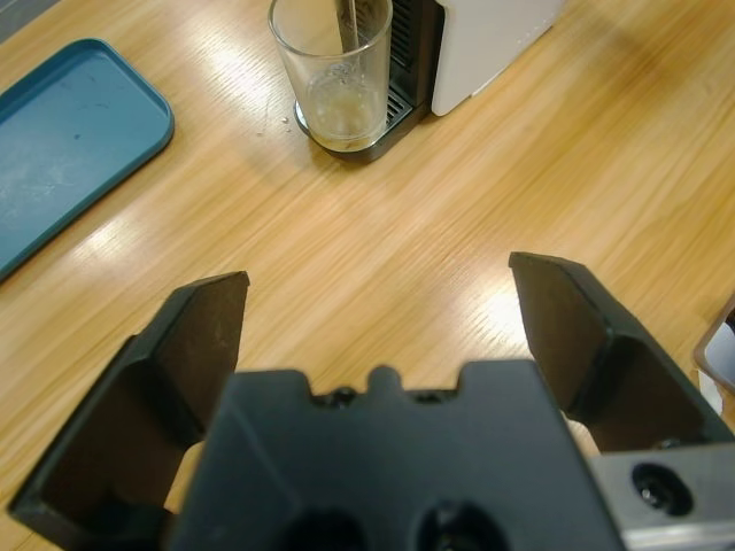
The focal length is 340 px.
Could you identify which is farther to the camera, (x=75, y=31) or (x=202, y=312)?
(x=75, y=31)

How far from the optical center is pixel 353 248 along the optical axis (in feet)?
0.915

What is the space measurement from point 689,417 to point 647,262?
268 millimetres

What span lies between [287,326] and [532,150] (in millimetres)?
257

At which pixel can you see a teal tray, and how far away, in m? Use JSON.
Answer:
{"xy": [57, 150], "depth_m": 0.303}

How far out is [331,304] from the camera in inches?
10.54

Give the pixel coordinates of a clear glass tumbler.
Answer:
(334,71)

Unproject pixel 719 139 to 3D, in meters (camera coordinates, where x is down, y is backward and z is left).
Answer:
(-0.144, -0.298, -0.312)

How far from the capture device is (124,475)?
0.067 metres

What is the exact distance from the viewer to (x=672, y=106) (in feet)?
1.007

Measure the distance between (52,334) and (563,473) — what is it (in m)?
0.357

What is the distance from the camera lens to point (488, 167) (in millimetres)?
295

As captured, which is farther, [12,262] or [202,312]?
[12,262]

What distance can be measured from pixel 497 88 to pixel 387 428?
356 millimetres

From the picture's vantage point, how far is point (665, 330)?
257 mm

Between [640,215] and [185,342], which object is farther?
[640,215]

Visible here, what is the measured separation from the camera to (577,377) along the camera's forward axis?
0.271 ft

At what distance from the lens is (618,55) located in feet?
1.056

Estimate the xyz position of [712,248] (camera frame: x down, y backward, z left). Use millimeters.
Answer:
(-40, -272, -275)
